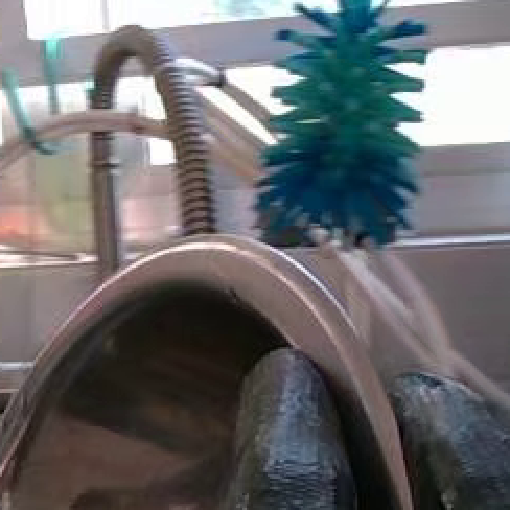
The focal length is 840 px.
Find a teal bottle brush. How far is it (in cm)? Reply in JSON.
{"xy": [337, 166], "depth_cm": 30.2}
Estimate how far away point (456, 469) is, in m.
0.073
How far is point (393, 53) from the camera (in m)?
0.302
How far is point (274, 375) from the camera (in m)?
0.091
